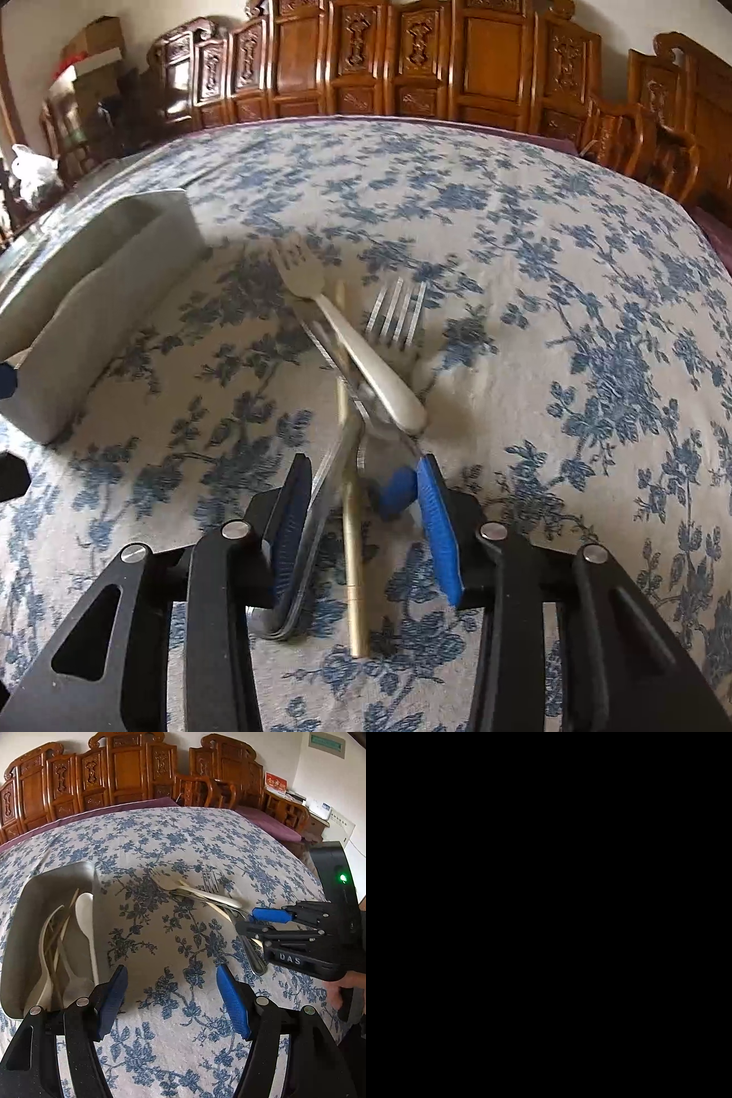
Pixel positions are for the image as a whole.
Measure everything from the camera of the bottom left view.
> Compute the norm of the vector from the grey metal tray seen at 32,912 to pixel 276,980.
About 0.36 metres
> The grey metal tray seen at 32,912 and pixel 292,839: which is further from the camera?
Pixel 292,839
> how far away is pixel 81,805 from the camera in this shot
About 0.86 metres
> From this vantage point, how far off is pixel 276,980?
About 0.19 metres
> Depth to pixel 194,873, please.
About 0.30 metres
